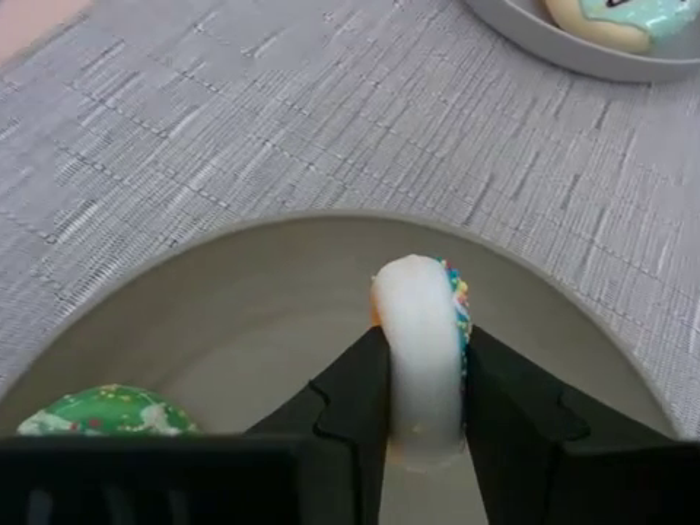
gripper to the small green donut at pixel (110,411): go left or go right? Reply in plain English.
The answer is left.
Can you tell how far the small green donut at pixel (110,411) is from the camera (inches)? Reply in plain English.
Close to 5 inches.
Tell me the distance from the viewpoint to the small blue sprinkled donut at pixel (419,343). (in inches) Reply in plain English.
That's 4 inches.
